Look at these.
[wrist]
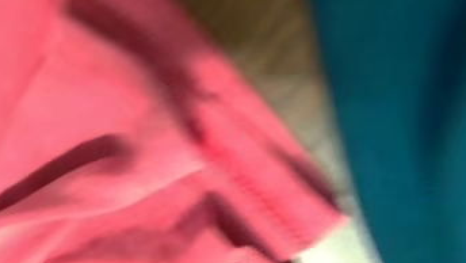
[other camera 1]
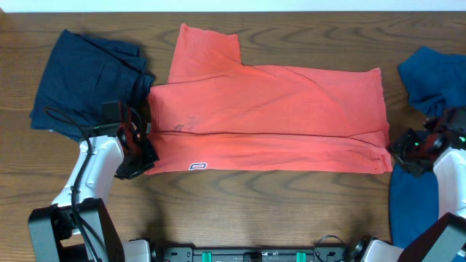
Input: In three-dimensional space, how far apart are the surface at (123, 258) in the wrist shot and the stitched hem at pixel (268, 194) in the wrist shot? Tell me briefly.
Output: Just about 5.8 cm.
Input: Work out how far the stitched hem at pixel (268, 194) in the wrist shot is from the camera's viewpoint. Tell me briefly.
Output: Around 16.1 cm.
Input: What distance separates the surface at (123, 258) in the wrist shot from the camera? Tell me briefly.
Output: About 15.8 cm from the camera.
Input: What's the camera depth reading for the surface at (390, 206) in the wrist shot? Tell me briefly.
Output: That's 15.5 cm.
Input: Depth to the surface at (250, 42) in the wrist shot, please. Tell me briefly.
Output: Close to 15.0 cm.
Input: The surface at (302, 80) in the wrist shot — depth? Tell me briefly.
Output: Roughly 15.1 cm from the viewpoint.
